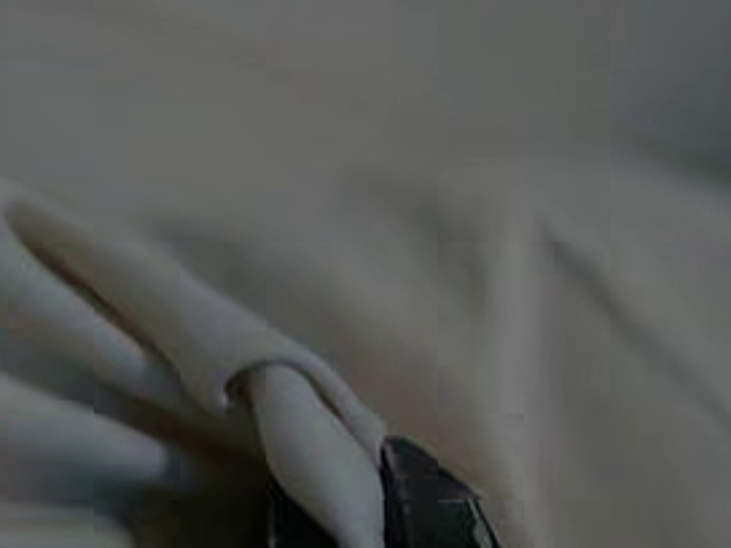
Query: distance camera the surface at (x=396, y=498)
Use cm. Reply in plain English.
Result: About 8.8 centimetres.
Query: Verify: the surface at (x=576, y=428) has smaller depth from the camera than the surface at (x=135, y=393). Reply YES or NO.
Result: NO
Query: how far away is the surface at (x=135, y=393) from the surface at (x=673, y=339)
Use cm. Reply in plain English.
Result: Approximately 7.2 centimetres.
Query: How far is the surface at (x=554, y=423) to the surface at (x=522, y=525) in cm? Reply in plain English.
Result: 1.8 centimetres
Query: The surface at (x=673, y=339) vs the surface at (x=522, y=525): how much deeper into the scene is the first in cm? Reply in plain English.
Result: Estimated 2.9 centimetres.
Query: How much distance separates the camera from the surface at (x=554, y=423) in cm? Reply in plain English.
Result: The camera is 12.5 centimetres from the surface at (x=554, y=423).
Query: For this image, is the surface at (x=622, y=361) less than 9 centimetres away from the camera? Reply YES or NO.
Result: NO
